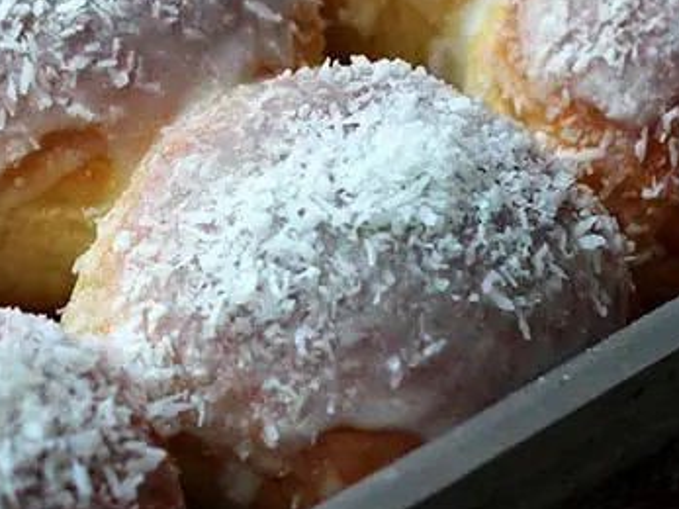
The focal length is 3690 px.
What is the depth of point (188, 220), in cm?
45.9
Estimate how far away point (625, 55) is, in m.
0.483
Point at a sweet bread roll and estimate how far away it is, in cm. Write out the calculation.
Pixel: (339, 278)
Endpoints: (71, 329), (595, 202)
Size in pixels = sqrt((595 - 71)^2 + (329 - 202)^2) = 539 px
True size ≈ 6.6 cm
Distance from the camera = focal length * true size / size in pixels = 3690 * 6.6 / 539 = 45.2 cm
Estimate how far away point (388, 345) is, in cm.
44.4
